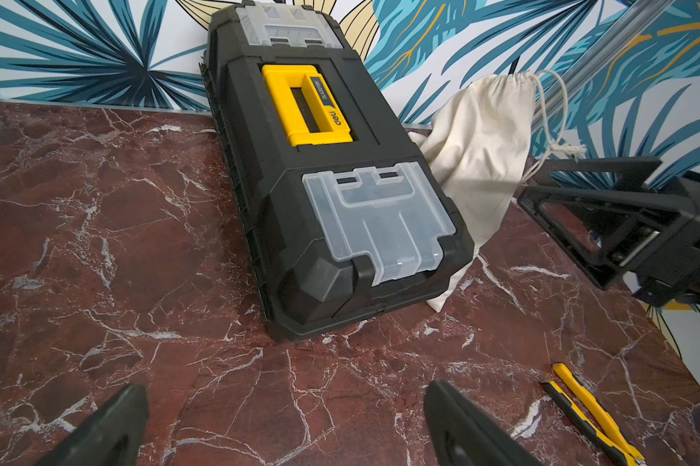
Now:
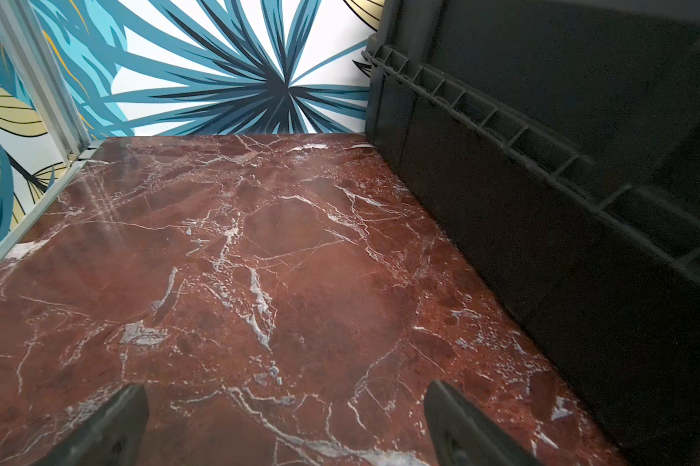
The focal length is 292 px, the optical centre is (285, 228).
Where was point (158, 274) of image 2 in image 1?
[34, 242]
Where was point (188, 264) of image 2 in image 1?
[57, 235]
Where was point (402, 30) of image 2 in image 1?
[215, 68]
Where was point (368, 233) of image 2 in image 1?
[190, 212]
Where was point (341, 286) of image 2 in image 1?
[161, 250]
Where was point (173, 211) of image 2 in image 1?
[43, 189]
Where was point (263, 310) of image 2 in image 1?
[108, 266]
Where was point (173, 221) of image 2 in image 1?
[44, 200]
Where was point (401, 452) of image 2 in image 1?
[168, 332]
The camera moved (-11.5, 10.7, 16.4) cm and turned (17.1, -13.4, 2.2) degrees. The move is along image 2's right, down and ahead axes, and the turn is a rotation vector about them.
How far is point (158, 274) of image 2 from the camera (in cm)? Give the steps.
Same point in image 1: (34, 242)
Lens distortion: small
With the camera's turn undone = (34, 242) rotated by (-17.1, 13.4, -2.2) degrees = (126, 332)
Shift in y = 332 - 274 = 58 px
Pixels from centre = 332 - 228 = 104 px
Depth = (focal length * move down - pixels from centre * move ahead) / shift = (292 * 10.7 - 104 * 16.4) / 58 = (3124.4 - 1705.6) / 58 = 1418.8 / 58 = 24.5 cm
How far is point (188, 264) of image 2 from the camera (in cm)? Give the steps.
Same point in image 1: (57, 235)
Lens distortion: small
With the camera's turn undone = (57, 235) rotated by (-17.1, 13.4, -2.2) degrees = (145, 326)
Shift in y = 326 - 264 = 62 px
Pixels from centre = 326 - 228 = 98 px
Depth = (focal length * move down - pixels from centre * move ahead) / shift = (292 * 10.7 - 98 * 16.4) / 62 = (3124.4 - 1607.2) / 62 = 1517.2 / 62 = 24.5 cm
